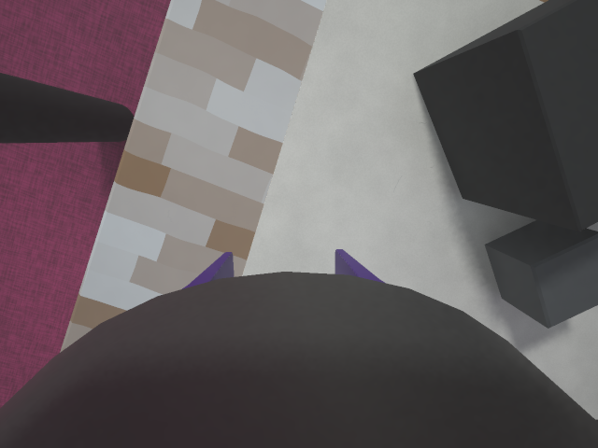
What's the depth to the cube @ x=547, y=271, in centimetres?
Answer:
About 18.3cm
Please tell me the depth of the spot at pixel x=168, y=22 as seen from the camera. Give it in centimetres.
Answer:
About 17.5cm
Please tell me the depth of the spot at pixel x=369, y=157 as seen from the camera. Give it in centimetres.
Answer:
About 19.9cm
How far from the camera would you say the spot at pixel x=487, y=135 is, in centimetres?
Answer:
About 15.8cm
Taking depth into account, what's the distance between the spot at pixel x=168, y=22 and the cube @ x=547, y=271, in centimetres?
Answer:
About 22.7cm
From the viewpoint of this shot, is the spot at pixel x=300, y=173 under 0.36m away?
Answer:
Yes
